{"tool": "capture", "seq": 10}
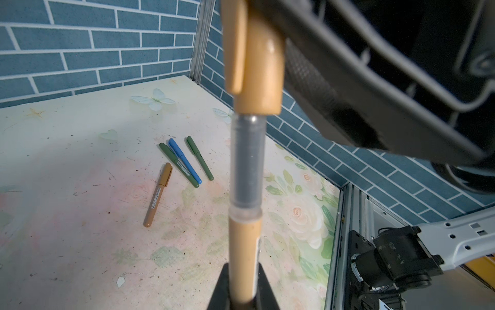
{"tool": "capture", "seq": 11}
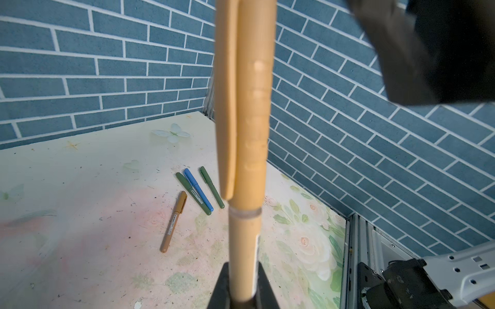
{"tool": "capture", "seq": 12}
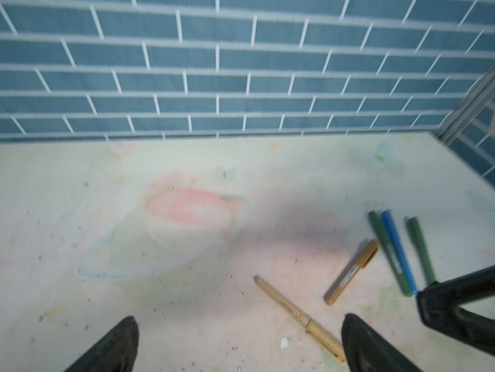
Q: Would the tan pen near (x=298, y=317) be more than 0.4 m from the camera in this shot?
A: No.
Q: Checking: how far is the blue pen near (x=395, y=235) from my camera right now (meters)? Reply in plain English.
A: The depth of the blue pen near (x=395, y=235) is 0.355 m.
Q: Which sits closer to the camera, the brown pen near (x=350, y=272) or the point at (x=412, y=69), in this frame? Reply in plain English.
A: The nearer to the camera, of the brown pen near (x=350, y=272) and the point at (x=412, y=69), is the brown pen near (x=350, y=272).
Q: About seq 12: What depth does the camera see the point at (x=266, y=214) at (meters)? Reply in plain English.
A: The point at (x=266, y=214) sits 0.366 m from the camera.
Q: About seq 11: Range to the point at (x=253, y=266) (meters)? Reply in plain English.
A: The point at (x=253, y=266) lies at roughly 0.065 m from the camera.
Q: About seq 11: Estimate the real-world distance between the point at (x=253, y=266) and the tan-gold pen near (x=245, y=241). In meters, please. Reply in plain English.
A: The tan-gold pen near (x=245, y=241) lies at a distance from the point at (x=253, y=266) of about 0.012 m.
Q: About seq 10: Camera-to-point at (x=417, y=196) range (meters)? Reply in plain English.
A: The depth of the point at (x=417, y=196) is 0.554 m.
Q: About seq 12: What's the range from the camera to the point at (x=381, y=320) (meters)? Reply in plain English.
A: From where the picture was taken, the point at (x=381, y=320) is about 0.273 m away.
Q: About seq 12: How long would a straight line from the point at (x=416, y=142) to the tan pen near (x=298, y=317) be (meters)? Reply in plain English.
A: distance from the point at (x=416, y=142) to the tan pen near (x=298, y=317) is roughly 0.551 m
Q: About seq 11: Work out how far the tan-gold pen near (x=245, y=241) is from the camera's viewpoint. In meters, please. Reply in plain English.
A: The estimated depth of the tan-gold pen near (x=245, y=241) from the camera is 0.061 m.
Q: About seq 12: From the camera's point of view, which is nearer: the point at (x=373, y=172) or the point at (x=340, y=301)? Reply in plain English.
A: Of the two, the point at (x=373, y=172) and the point at (x=340, y=301), the one nearest the camera is the point at (x=340, y=301).
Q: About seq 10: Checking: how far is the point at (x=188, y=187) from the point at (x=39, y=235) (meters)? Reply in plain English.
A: The actual distance between the point at (x=188, y=187) and the point at (x=39, y=235) is close to 0.221 m.
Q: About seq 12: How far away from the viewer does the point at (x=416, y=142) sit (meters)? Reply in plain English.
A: The camera's distance to the point at (x=416, y=142) comes out to 0.571 m.
